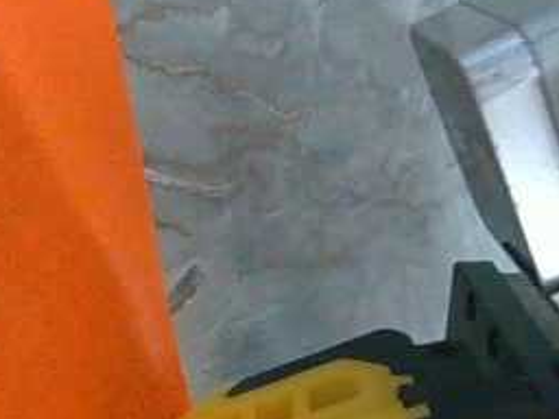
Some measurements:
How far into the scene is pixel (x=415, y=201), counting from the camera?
242mm.

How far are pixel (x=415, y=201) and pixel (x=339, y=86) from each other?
53mm.

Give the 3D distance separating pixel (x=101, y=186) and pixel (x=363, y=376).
60mm.

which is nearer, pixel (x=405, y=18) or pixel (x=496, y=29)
Pixel (x=496, y=29).

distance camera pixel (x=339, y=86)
202mm.

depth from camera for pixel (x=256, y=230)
186mm.

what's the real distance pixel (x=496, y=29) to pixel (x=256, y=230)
75mm.

